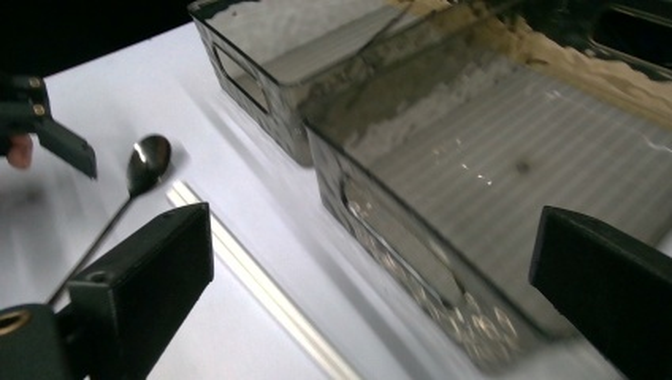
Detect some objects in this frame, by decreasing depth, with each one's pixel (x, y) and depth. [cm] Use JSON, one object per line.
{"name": "clear gray plastic basket", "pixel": [273, 57], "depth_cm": 35.9}
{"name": "metal spoon", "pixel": [151, 157], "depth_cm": 26.2}
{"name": "clear gray plastic basket", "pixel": [444, 163], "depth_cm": 25.4}

